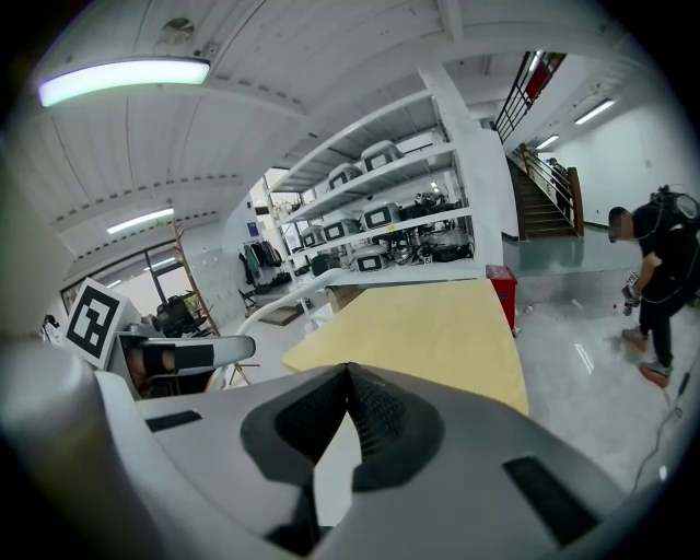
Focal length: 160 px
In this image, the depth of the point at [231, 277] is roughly 368 centimeters.
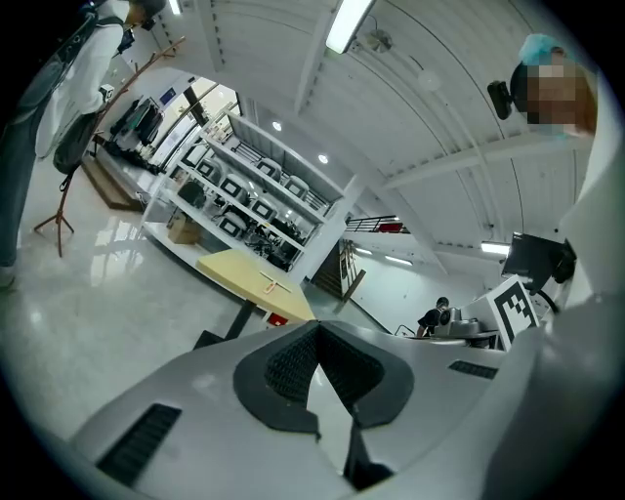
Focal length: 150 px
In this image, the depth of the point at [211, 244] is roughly 193 centimeters.
